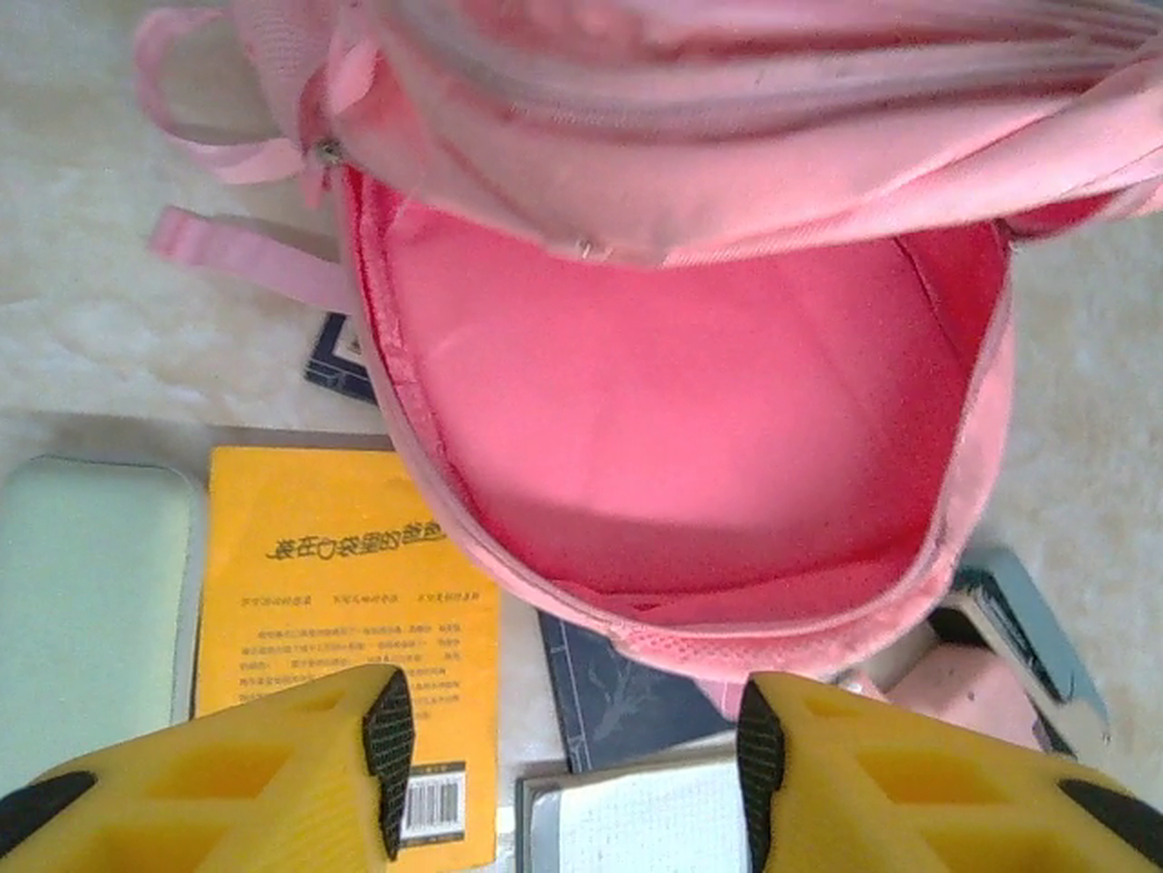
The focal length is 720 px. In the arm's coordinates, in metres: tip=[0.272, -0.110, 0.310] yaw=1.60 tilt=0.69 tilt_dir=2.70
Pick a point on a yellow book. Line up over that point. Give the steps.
Yellow book: at (333, 571)
Going straight down, the gripper lands at: (374, 589)
Gap right in the image ≈ -0.020 m
Gap up in the image ≈ 0.010 m
Image right, in the arm's axes = (cos(yaw), sin(yaw)) = (cos(1.60), sin(1.60)) = (-0.029, 1.000)
Image up, in the arm's axes = (-sin(yaw), cos(yaw)) = (-1.000, -0.029)
Move = gap right × image right + gap up × image up = -0.020 × (-0.029, 1.000) + 0.010 × (-1.000, -0.029) = (-0.009, -0.020) m
Goal = tip + move = (0.272, -0.110) + (-0.009, -0.020) = (0.263, -0.130) m
Distance to move = √((-0.009)² + (-0.020)²) = 0.022 m
Lined up already (within 0.02 m)? 0.022 ≥ 0.02, so no
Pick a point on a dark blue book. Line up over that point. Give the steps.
Dark blue book: at (624, 710)
Going straight down, the gripper lands at: (374, 589)
Gap right in the image ≈ 0.136 m
Gap up in the image ≈ -0.066 m
Image right, in the arm's axes = (cos(yaw), sin(yaw)) = (cos(1.60), sin(1.60)) = (-0.029, 1.000)
Image up, in the arm's axes = (-sin(yaw), cos(yaw)) = (-1.000, -0.029)
Move = gap right × image right + gap up × image up = 0.136 × (-0.029, 1.000) + (-0.066) × (-1.000, -0.029) = (0.062, 0.138) m
Goal = tip + move = (0.272, -0.110) + (0.062, 0.138) = (0.334, 0.028) m
Distance to move = √(0.062² + 0.138²) = 0.151 m
Lined up already (within 0.02 m)? 0.151 ≥ 0.02, so no
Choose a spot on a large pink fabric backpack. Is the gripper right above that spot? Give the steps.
Large pink fabric backpack: at (673, 286)
Going straight down, the gripper lands at: (374, 589)
Gap right in the image ≈ 0.121 m
Gap up in the image ≈ 0.143 m
Image right, in the arm's axes = (cos(yaw), sin(yaw)) = (cos(1.60), sin(1.60)) = (-0.029, 1.000)
Image up, in the arm's axes = (-sin(yaw), cos(yaw)) = (-1.000, -0.029)
Move = gap right × image right + gap up × image up = 0.121 × (-0.029, 1.000) + 0.143 × (-1.000, -0.029) = (-0.147, 0.117) m
Goal = tip + move = (0.272, -0.110) + (-0.147, 0.117) = (0.125, 0.007) m
Distance to move = √((-0.147)² + 0.117²) = 0.188 m
Lined up (within 0.02 m)? 0.188 ≥ 0.02, so no
